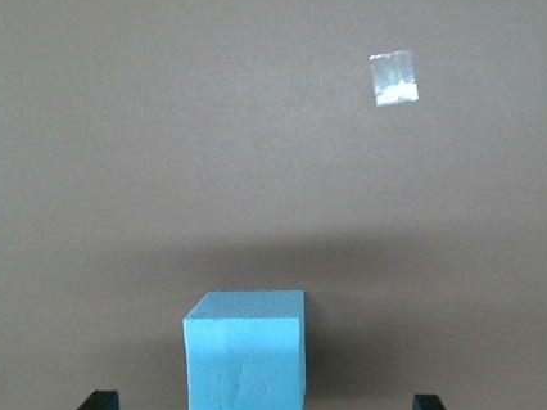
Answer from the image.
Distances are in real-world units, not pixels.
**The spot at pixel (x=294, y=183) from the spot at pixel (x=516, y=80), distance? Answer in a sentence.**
A string stretched from the spot at pixel (x=294, y=183) to the spot at pixel (x=516, y=80) would measure 5.7 inches.

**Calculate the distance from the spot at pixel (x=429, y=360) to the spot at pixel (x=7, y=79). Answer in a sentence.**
The estimated distance from the spot at pixel (x=7, y=79) to the spot at pixel (x=429, y=360) is 12.3 inches.

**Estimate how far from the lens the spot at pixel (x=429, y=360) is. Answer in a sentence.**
The spot at pixel (x=429, y=360) has a depth from the camera of 12.0 inches.

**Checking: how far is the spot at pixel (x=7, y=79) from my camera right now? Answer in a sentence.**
From the lens, the spot at pixel (x=7, y=79) is about 12.2 inches away.

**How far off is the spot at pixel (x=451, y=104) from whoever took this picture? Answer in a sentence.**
From where the picture was taken, the spot at pixel (x=451, y=104) is about 11.4 inches away.

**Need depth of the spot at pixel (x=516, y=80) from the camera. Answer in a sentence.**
From where the picture was taken, the spot at pixel (x=516, y=80) is about 11.2 inches away.

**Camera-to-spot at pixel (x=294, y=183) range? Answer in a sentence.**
The photo places the spot at pixel (x=294, y=183) at a depth of 11.9 inches.

